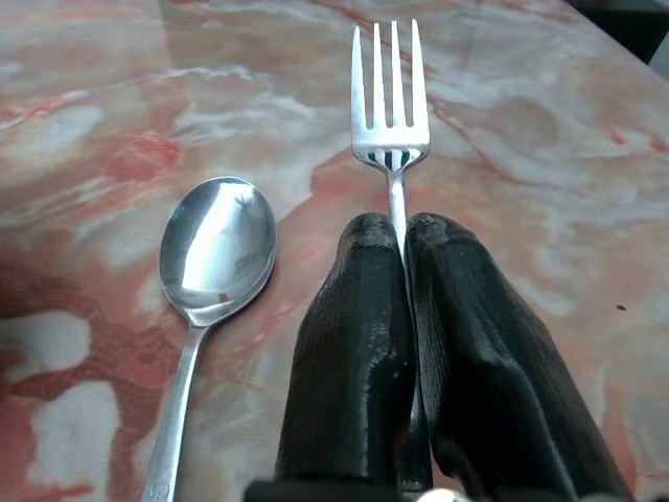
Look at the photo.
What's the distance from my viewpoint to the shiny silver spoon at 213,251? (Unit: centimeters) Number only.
14.5
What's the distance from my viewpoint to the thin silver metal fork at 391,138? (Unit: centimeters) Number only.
12.5
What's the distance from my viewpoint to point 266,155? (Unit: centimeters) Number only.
21.5
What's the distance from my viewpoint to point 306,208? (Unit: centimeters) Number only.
18.3
